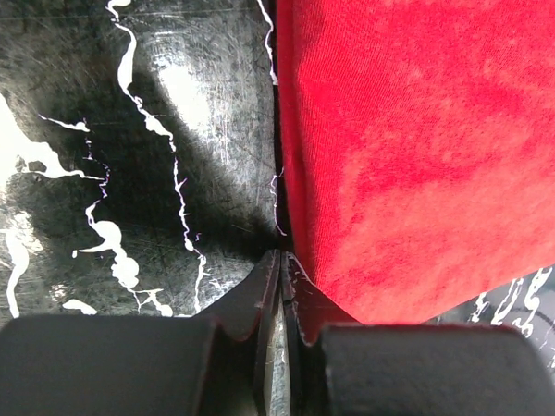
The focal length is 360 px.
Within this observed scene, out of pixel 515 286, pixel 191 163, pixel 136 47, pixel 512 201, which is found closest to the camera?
pixel 136 47

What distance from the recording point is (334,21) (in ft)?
0.333

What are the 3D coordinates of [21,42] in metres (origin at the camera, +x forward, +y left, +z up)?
(0.088, 0.062, 0.040)

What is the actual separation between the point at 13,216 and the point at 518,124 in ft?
0.586

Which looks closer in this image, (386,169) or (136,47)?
(136,47)

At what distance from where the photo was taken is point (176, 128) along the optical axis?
0.112m

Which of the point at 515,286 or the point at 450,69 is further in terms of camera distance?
the point at 515,286

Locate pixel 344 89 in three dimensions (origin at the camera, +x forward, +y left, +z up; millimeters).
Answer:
(111, -21, 36)

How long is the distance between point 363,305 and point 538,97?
0.351ft

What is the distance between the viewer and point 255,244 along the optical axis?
14.5cm

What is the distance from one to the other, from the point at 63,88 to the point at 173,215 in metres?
0.049

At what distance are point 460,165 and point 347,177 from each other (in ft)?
0.165

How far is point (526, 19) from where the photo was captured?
123mm

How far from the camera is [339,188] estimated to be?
122mm

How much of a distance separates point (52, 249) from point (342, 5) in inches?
4.44

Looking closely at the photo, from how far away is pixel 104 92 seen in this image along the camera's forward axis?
10.0 centimetres

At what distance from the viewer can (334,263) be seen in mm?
133

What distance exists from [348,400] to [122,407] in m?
0.018

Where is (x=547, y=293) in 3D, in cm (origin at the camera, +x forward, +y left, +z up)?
(31.2, -23.9, -7.6)

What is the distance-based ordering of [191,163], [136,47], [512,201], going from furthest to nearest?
[512,201], [191,163], [136,47]

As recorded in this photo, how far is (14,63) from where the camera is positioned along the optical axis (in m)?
0.089

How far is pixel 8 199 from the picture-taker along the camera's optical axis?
100mm
